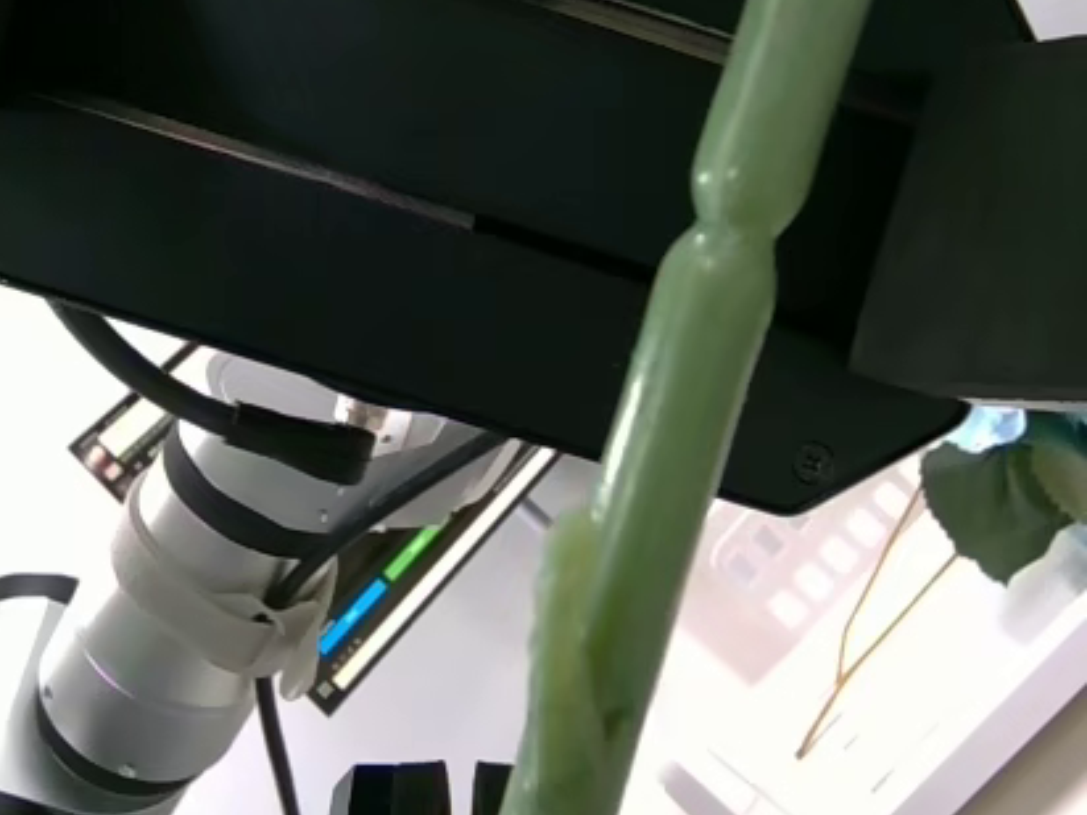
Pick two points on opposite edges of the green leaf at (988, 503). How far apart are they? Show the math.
Physical span: about 5.1 cm
Edges: (947, 531), (1035, 473)
Apparent span = sqrt((1035 - 947)^2 + (531 - 473)^2) = 105 px
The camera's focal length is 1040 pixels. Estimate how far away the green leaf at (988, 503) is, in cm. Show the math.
Distance = focal length * physical span / apparent span = 1040 * 5.1 / 105 = 50.5 cm
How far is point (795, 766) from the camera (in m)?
0.58
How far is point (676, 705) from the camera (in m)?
0.55
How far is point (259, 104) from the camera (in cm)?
10.2
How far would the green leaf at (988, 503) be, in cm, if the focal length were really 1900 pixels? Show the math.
Distance = focal length * physical span / apparent span = 1900 * 5.1 / 105 = 92.3 cm
